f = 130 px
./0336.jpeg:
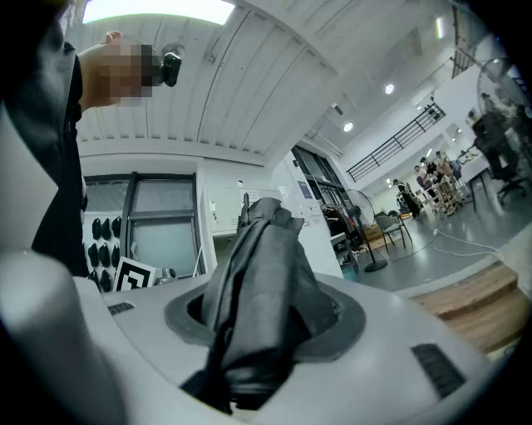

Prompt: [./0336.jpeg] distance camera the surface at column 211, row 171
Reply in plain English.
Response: The camera is 1.77 m from the surface at column 211, row 171.

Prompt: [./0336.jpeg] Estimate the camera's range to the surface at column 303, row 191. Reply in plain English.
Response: Looks like 2.75 m.

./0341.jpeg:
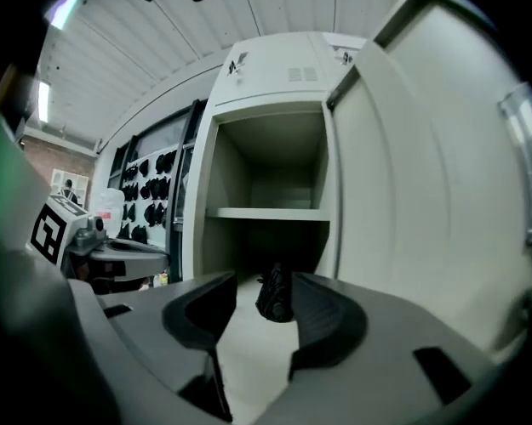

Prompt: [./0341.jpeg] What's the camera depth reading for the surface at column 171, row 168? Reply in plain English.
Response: Looks like 1.26 m.

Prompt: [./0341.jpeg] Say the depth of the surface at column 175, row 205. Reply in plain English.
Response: It's about 1.09 m away.

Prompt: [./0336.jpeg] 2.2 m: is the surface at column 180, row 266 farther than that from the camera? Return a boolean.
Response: False

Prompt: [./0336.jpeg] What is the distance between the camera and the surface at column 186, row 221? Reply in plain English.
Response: 1.55 m from the camera.

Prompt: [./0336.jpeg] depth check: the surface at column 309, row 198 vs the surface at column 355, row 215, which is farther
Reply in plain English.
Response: That's the surface at column 309, row 198.

